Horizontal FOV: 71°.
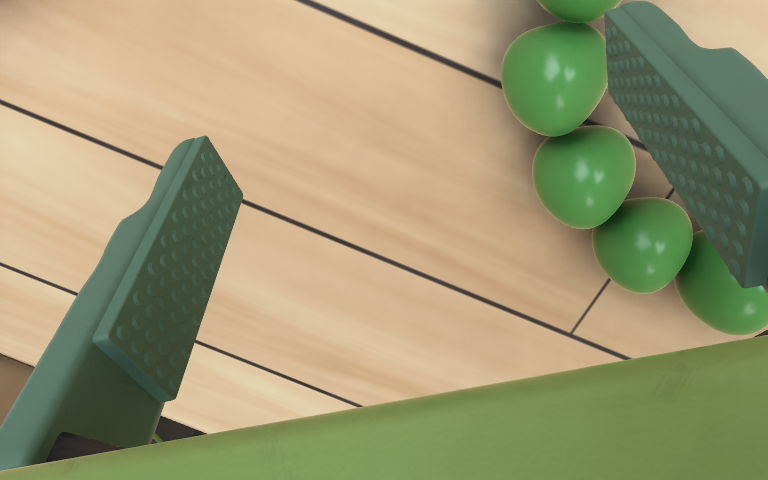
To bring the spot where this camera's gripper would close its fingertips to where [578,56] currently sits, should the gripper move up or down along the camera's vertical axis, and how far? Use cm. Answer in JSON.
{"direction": "up", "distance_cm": 2.3}

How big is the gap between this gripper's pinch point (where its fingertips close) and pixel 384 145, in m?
0.079

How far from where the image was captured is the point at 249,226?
24.7 cm

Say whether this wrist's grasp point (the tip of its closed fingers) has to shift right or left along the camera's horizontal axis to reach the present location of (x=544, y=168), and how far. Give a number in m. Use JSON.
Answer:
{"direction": "right", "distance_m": 0.053}

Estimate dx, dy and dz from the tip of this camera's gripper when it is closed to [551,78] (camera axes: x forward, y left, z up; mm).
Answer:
(24, -48, 17)

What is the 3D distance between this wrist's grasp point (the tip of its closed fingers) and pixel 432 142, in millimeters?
77

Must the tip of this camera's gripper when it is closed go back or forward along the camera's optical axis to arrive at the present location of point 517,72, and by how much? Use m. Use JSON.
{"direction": "forward", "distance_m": 0.033}

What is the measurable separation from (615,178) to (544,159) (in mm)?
25

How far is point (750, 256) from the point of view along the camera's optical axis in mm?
81

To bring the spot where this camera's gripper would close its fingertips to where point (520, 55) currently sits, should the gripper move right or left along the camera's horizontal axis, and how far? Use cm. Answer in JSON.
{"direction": "right", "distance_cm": 4.0}

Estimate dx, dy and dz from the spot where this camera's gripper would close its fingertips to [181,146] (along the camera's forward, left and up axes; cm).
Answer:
(0.2, 5.9, -0.8)

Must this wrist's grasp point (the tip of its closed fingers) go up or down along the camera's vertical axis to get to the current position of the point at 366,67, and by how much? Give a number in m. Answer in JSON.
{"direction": "up", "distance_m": 0.034}

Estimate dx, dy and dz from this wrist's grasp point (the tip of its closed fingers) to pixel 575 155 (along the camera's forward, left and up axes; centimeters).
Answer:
(3.9, -6.0, -0.5)

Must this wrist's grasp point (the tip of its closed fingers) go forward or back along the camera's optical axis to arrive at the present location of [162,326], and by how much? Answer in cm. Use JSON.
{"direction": "back", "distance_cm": 3.4}

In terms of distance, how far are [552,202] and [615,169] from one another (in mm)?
23

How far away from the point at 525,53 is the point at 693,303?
115mm

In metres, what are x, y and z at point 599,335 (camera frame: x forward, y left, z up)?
(0.247, -0.100, -0.044)

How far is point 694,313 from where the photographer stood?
0.678 ft

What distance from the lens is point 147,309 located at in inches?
4.18

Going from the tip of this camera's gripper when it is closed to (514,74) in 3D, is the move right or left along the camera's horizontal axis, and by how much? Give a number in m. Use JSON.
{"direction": "right", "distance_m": 0.038}
